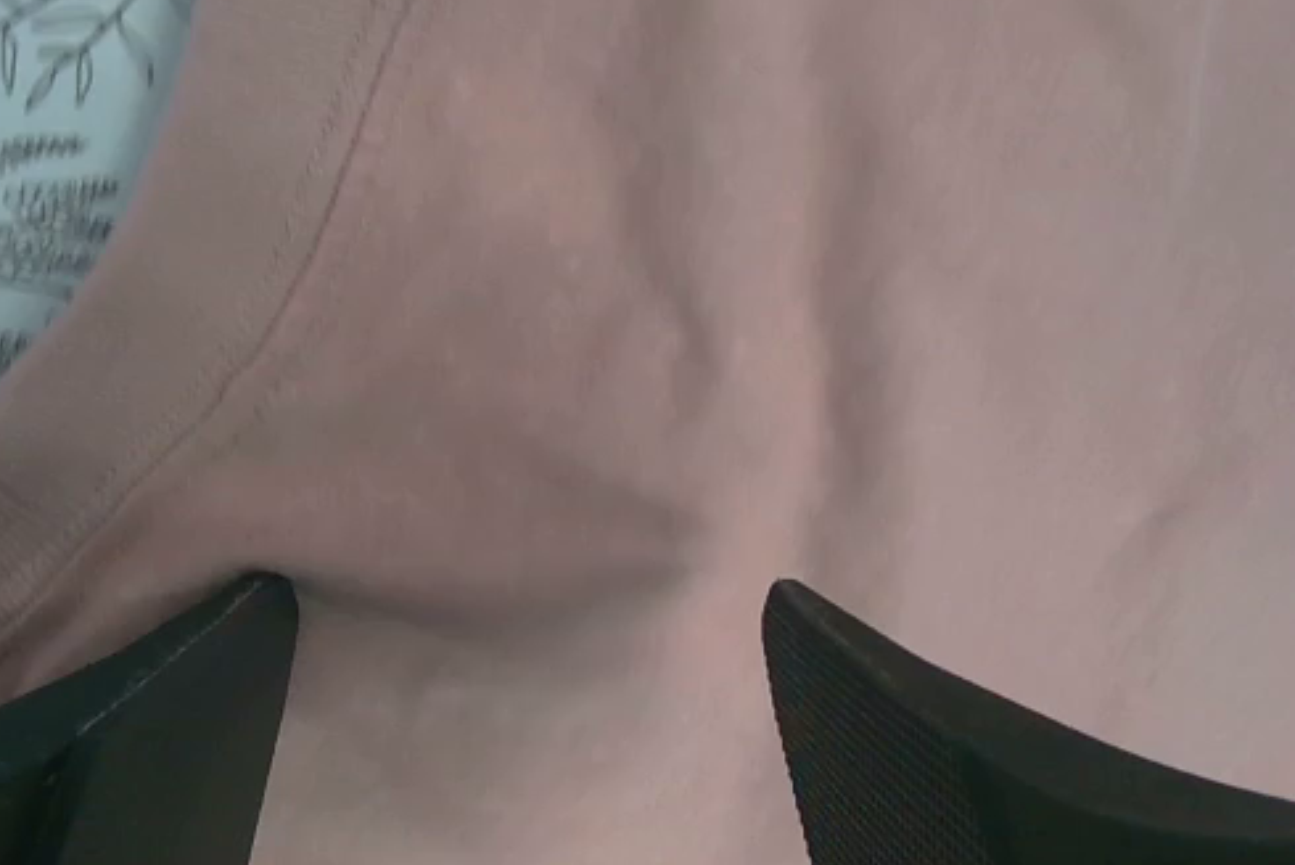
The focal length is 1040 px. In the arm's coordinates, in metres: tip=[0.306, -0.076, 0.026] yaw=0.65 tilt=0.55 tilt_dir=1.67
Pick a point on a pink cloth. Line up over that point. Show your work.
Pink cloth: at (651, 226)
Where the gripper would land: (503, 574)
Error right in the image ≈ 0.022 m
Error up in the image ≈ 0.051 m
Image right, in the arm's axes = (cos(yaw), sin(yaw)) = (cos(0.65), sin(0.65)) = (0.796, 0.605)
Image up, in the arm's axes = (-sin(yaw), cos(yaw)) = (-0.605, 0.796)
Move = error right · image right + error up · image up = 0.022 · (0.796, 0.605) + 0.051 · (-0.605, 0.796) = (-0.013, 0.054) m
Goal = tip + move = (0.306, -0.076) + (-0.013, 0.054) = (0.293, -0.022) m
Distance to move = √((-0.013)² + 0.054²) = 0.056 m
Already lined up (within 0.02 m)? 0.056 ≥ 0.02, so no
